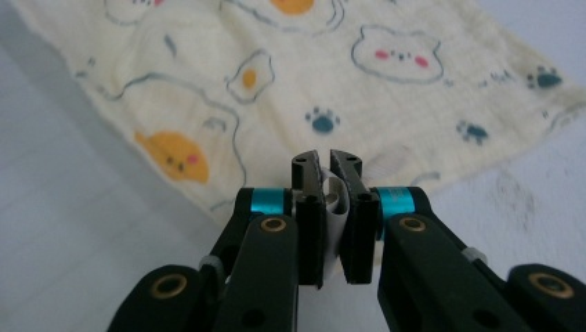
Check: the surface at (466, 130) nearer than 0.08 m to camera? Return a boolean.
false

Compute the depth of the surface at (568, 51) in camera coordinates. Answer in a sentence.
In camera coordinates, the surface at (568, 51) has a depth of 0.193 m.

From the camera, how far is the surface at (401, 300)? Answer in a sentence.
Measured from the camera, the surface at (401, 300) is 0.065 m away.

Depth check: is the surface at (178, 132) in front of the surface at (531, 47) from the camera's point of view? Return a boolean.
true

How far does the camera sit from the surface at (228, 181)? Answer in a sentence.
Judging by eye, the surface at (228, 181) is 0.132 m from the camera.

